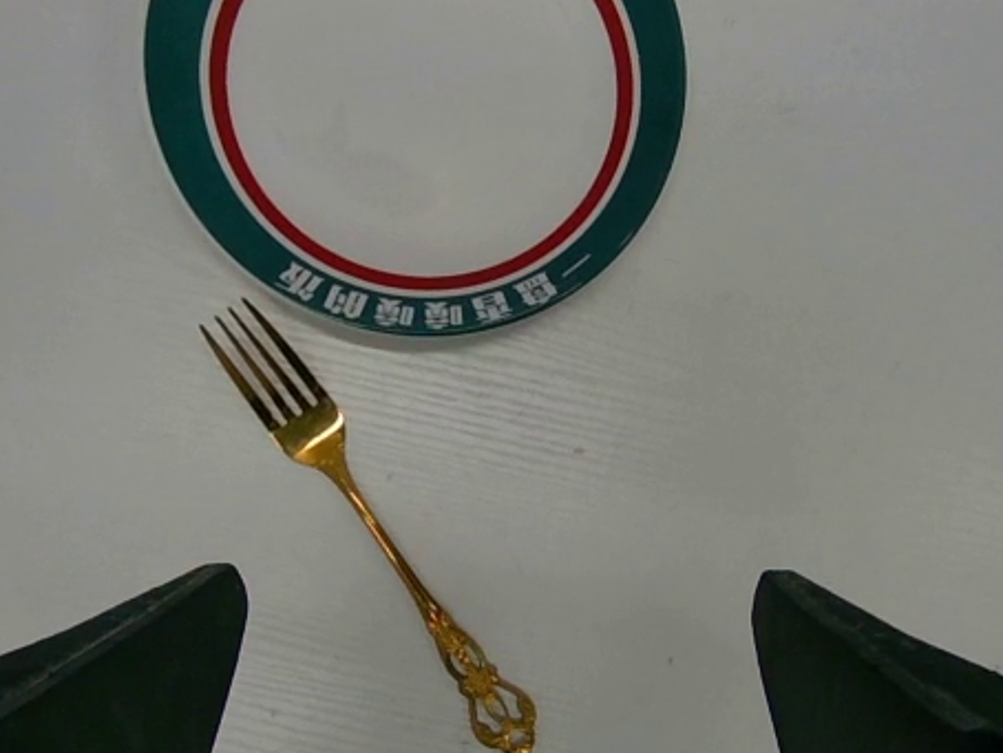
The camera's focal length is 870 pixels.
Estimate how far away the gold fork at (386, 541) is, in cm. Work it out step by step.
True size: about 20.7 cm
Opposite edges: (229, 312), (530, 751)
Size in the image = sqrt((530 - 229)^2 + (751 - 312)^2) = 532 px
Depth = focal length * true size / size in the image = 870 * 20.7 / 532 = 33.9 cm
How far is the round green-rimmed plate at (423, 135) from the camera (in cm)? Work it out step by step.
True size: about 19.5 cm
Opposite edges: (157, 139), (679, 139)
Size in the image = 679 - 157 = 522 px
Depth = focal length * true size / size in the image = 870 * 19.5 / 522 = 32.5 cm
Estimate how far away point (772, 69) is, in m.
0.35
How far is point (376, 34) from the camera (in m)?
0.33
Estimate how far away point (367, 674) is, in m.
0.34
